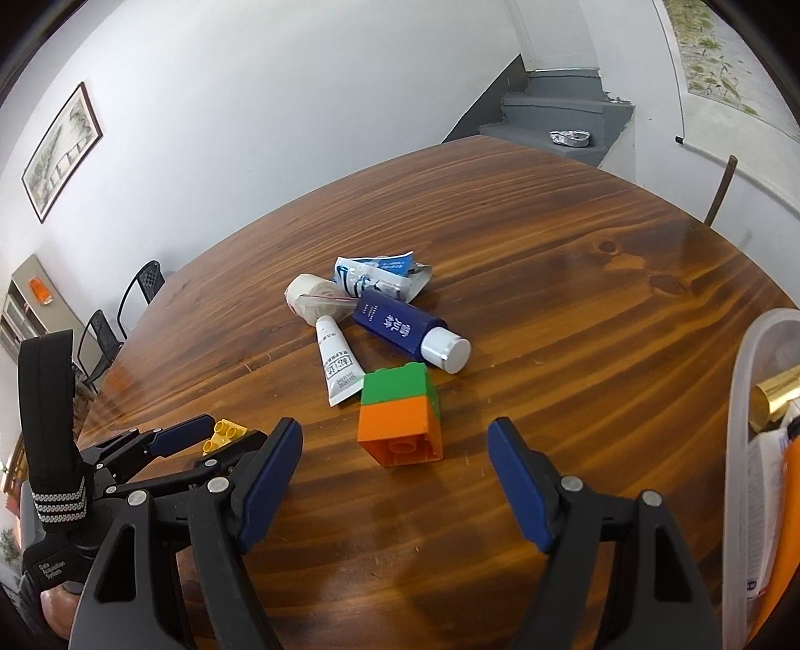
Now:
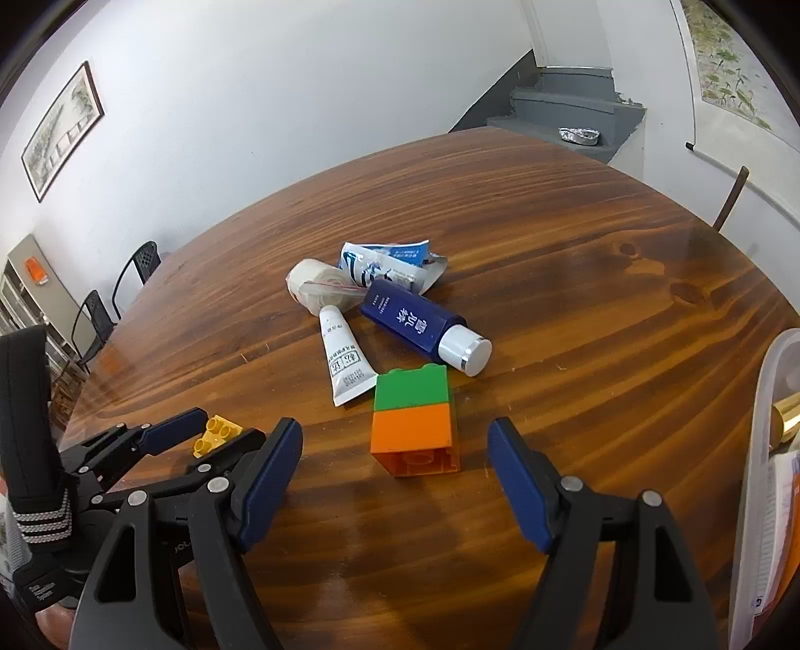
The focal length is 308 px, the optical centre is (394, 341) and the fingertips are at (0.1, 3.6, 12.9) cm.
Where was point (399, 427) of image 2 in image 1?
[383, 418]
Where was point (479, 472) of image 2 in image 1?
[460, 460]
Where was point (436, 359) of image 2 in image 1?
[419, 359]
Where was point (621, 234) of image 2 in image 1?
[602, 232]
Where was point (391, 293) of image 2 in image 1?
[379, 302]
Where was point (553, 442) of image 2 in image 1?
[530, 430]
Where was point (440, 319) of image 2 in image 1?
[422, 322]
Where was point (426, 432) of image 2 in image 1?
[406, 421]
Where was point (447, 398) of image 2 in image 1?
[425, 391]
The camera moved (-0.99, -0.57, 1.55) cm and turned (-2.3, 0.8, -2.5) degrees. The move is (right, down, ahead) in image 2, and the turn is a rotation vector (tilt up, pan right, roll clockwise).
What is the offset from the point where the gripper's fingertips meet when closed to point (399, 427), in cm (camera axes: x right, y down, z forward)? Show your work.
Match in image 1: (383, 418)
Lens distortion: small
Without the rotation = (383, 418) rotated by (2.3, -0.8, 2.5) degrees = (376, 404)
Disparity in x = 376 - 399 = -23 px
Pixels from centre = 376 - 394 = -18 px
Depth = (focal length · move right - pixels from centre · move ahead) / disparity = (308 · (-0.99) - (-18) · 1.55) / (-23) = (-304.92 - (-27.9)) / (-23) = -277.02 / (-23) = 12.0 cm
Right of the camera = (x - centre x) · depth / focal length = (399 - 394) · 12.0 / 308 = 0.2 cm
Down from the camera = (y - centre y) · depth / focal length = (427 - 341) · 12.0 / 308 = 3.4 cm
Offset = (right, down, depth) - fingertips = (0.2, 3.4, 12.0) - (0.1, 3.6, 12.9) = (0.1, -0.2, -0.9) cm
If I closed now, would that point be between the fingertips? yes
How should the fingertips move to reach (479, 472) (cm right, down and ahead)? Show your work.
Match in image 1: (460, 460)
Lens distortion: too large to triangulate
Depth by eye ≈ 12.3 cm
Right of the camera ≈ 3.7 cm
Down from the camera ≈ 5.8 cm
Offset = (right, down, depth) - fingertips = (3.7, 5.8, 12.3) - (0.1, 3.6, 12.9) = (3.6, 2.2, -0.6) cm
If I closed now, would that point be between the fingertips? no
